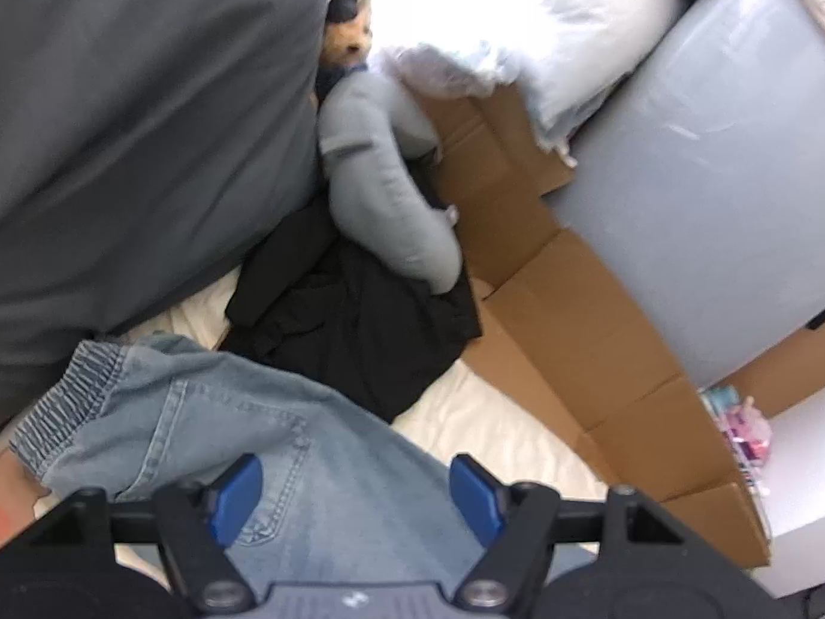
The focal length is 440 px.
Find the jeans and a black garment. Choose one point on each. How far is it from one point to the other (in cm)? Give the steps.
Jeans: pixel (353, 504), depth ≈ 43.0 cm
Black garment: pixel (314, 307), depth ≈ 45.3 cm
Difference across the image ≈ 20.4 cm
Depth difference = 45.3 - 43.0 = 2.3 cm
Straight-line distance = √(difference across the image² + depth difference²) = √(20.4² + 2.3²) = 20.5 cm
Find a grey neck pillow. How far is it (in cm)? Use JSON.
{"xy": [370, 123], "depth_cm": 38.8}
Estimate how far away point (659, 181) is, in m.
0.452
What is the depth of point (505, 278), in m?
0.670
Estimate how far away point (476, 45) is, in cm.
39.6
